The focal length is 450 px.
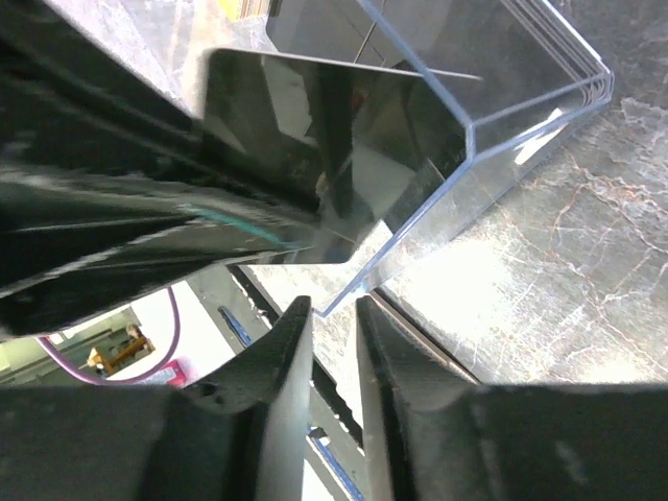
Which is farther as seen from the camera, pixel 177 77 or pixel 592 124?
pixel 177 77

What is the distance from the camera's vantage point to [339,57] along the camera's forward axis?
0.619ft

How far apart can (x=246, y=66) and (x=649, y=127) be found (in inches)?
3.92

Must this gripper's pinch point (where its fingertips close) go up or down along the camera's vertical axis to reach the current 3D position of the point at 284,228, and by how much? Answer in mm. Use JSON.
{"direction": "up", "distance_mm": 24}

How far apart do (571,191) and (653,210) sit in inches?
0.87

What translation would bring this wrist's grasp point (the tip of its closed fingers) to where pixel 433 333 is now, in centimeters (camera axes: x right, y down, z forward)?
(4.6, 2.1, 6.1)

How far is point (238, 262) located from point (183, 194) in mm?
45

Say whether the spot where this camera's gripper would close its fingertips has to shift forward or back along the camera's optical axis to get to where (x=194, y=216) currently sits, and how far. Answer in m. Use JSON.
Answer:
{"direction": "back", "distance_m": 0.047}

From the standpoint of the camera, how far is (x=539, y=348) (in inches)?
6.48

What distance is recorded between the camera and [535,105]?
124 millimetres

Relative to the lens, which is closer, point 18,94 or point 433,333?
point 18,94

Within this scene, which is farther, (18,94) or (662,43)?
(662,43)

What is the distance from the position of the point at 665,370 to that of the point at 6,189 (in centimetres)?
17.2

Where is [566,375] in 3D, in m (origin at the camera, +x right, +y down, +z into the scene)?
(0.083, 0.045, 0.160)

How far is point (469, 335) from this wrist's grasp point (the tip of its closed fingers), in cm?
7.4

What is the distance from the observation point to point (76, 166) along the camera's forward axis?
0.073 metres

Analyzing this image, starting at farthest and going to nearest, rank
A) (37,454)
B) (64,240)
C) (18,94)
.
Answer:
(64,240)
(18,94)
(37,454)

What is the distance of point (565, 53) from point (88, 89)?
0.114 m

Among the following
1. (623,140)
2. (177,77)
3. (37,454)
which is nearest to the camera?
(37,454)

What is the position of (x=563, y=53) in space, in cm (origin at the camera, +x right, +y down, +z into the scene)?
(6.1, -5.2, 11.9)

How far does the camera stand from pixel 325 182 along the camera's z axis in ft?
0.402

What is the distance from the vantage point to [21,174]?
6.6 cm

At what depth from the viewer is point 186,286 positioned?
53.5cm

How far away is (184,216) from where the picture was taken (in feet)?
0.335

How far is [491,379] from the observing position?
191 millimetres

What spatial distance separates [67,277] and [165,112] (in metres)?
0.050

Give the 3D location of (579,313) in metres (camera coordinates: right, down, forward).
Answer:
(0.081, 0.021, 0.147)
